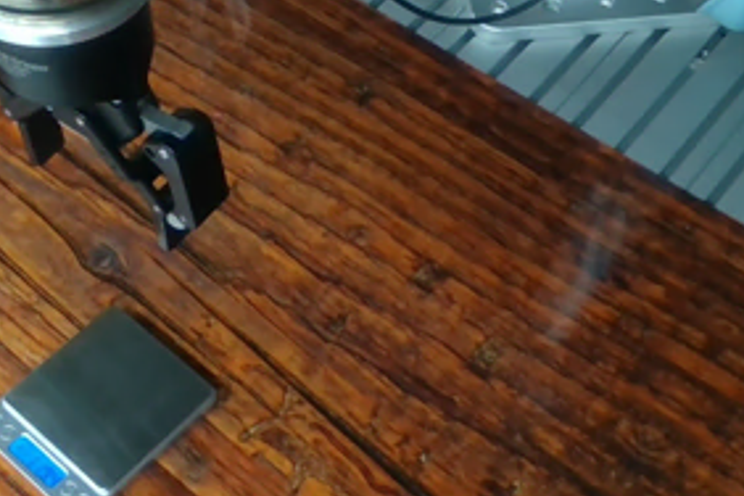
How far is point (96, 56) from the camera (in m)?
0.51
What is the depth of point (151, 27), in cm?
53.7
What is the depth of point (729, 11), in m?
0.89
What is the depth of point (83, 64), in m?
0.51
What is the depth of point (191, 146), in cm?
54.6
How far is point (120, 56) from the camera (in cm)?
52.0
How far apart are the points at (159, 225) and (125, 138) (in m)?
0.06
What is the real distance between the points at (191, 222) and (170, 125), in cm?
5.4
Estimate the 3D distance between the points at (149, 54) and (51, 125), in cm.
12.7
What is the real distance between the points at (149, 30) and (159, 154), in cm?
5.4
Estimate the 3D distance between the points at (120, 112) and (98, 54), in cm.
4.0
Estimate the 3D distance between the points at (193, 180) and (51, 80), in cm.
8.0
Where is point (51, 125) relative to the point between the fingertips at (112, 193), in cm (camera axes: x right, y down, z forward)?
-3.2, -3.6, -0.2
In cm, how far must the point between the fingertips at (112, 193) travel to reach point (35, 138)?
4.9
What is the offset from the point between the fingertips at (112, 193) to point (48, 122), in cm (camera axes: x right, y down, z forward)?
-3.2, -3.7, -0.5
